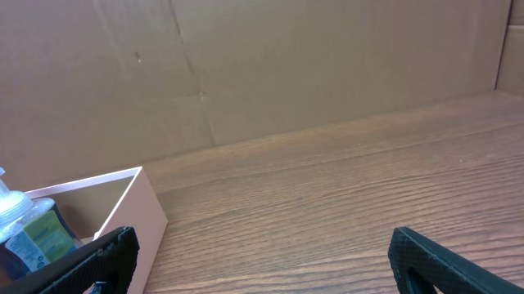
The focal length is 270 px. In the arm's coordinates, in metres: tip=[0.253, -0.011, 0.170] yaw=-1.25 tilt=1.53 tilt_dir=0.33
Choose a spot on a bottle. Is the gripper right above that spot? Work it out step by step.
Bottle: at (38, 239)
Where the gripper would land: below the picture
Gap right in the picture ~ -0.303 m
Gap up in the picture ~ 0.166 m
Picture right, in the arm's axes = (cos(yaw), sin(yaw)) = (cos(-1.25), sin(-1.25)) = (0.315, -0.949)
Picture up, in the arm's axes = (-sin(yaw), cos(yaw)) = (0.949, 0.315)
Move = gap right * picture right + gap up * picture up = -0.303 * (0.315, -0.949) + 0.166 * (0.949, 0.315) = (0.062, 0.340) m
New position = tip + move = (0.253, -0.011) + (0.062, 0.340) = (0.315, 0.329) m
Distance to move = sqrt(0.062**2 + 0.340**2) = 0.346 m
Lined up (within 0.02 m)? 0.346 >= 0.02, so no
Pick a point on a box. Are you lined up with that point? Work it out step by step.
Box: at (108, 201)
Where the gripper would land: below the picture
Gap right in the picture ~ -0.259 m
Gap up in the picture ~ 0.244 m
Picture right, in the arm's axes = (cos(yaw), sin(yaw)) = (cos(-1.25), sin(-1.25)) = (0.315, -0.949)
Picture up, in the arm's axes = (-sin(yaw), cos(yaw)) = (0.949, 0.315)
Move = gap right * picture right + gap up * picture up = -0.259 * (0.315, -0.949) + 0.244 * (0.949, 0.315) = (0.150, 0.323) m
New position = tip + move = (0.253, -0.011) + (0.150, 0.323) = (0.403, 0.312) m
Distance to move = sqrt(0.150**2 + 0.323**2) = 0.356 m
Lined up (within 0.02 m)? 0.356 >= 0.02, so no
